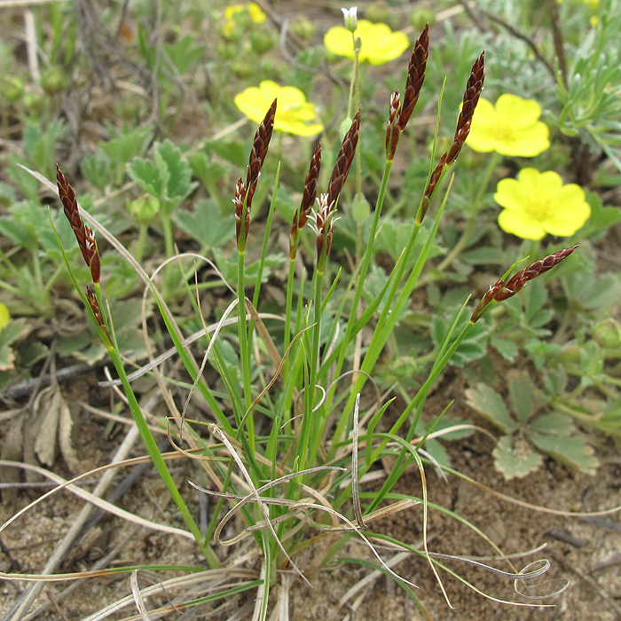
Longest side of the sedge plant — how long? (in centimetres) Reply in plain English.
A ruler laid along the sedge plant would read about 11.6cm.
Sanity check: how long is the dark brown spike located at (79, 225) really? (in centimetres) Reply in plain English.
The estimated length of the dark brown spike located at (79, 225) is 1.9cm.
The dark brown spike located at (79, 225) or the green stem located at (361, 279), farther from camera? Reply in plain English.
In this photo, of the dark brown spike located at (79, 225) and the green stem located at (361, 279), the more distant one is the green stem.
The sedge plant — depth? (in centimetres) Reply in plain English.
From the viewpoint of this photo, the sedge plant is 15.4cm away.
